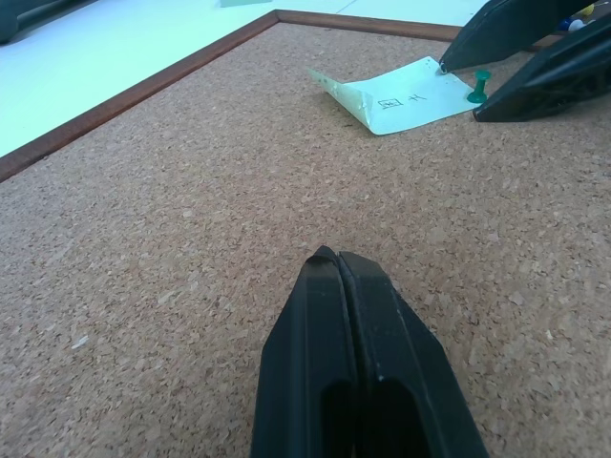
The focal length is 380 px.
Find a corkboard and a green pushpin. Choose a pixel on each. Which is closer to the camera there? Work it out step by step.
Corkboard: at (158, 239), depth ≈ 13.0 cm
Green pushpin: at (475, 97), depth ≈ 16.5 cm
Depths: 13.0 < 16.5
Answer: corkboard
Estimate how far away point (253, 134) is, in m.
0.170
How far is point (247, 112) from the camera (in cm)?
18.5
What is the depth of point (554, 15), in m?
0.172
